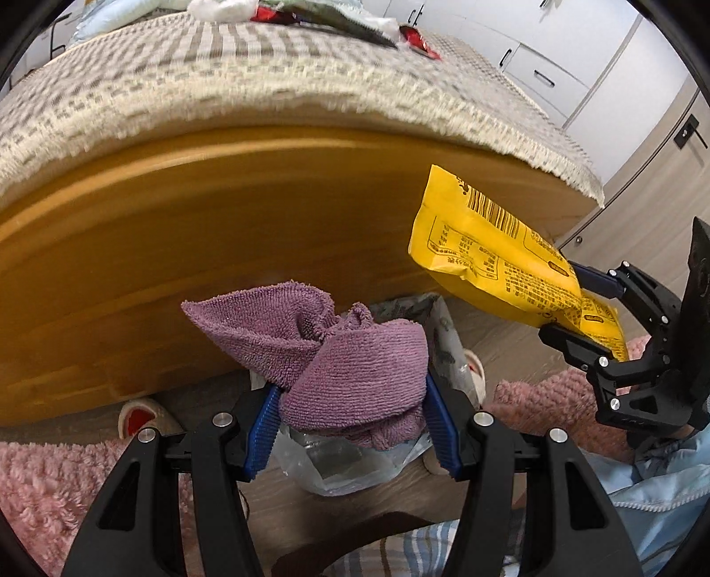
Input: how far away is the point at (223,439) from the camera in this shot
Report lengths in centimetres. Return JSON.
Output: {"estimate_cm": 6.6}
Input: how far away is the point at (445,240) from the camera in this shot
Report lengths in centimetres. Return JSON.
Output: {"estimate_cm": 12.7}
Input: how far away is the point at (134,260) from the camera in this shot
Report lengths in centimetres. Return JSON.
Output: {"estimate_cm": 10.9}
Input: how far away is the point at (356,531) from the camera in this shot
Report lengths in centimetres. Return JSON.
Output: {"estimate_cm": 34.8}
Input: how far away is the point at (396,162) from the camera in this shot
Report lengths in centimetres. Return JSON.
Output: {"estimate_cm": 14.0}
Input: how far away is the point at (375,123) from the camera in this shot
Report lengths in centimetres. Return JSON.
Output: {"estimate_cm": 11.7}
